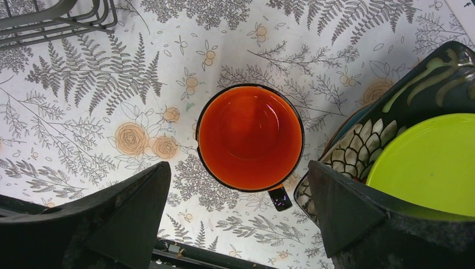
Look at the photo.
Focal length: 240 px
If the robot picked up the lime-green plate @ (423, 171), it would carry it to the orange mug by moving it to the left in the frame.
Left/right direction to push the orange mug to the black floral square plate @ (432, 92): right.
In this shot, the vertical image direction of the lime-green plate @ (423, 171) with respect to the orange mug is down.
In image terms, the vertical direction the black floral square plate @ (432, 92) must move to reach the lime-green plate @ (423, 171) is down.
